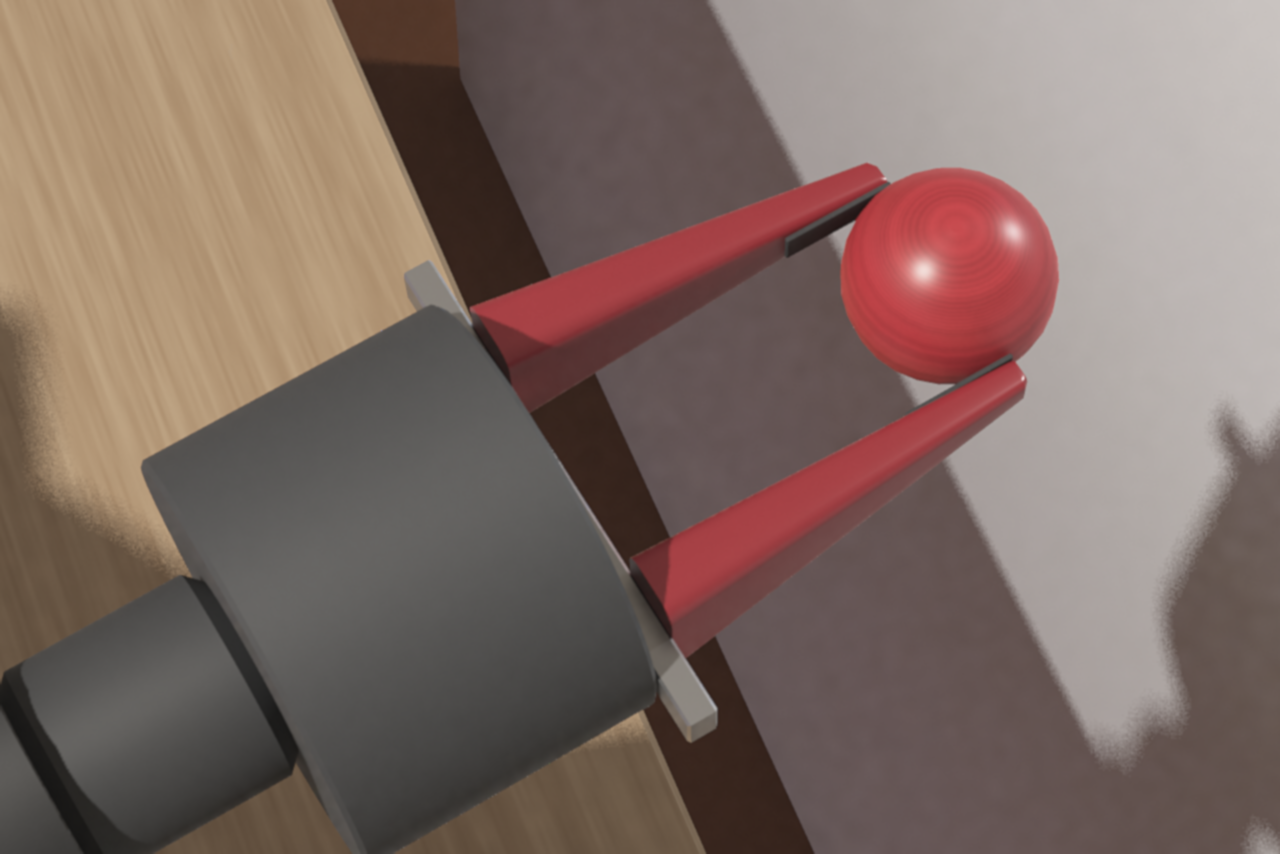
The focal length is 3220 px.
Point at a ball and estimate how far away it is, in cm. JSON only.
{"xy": [949, 274], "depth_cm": 56.9}
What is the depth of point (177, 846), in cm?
85.0
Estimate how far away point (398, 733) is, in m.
0.531
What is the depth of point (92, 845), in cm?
54.2
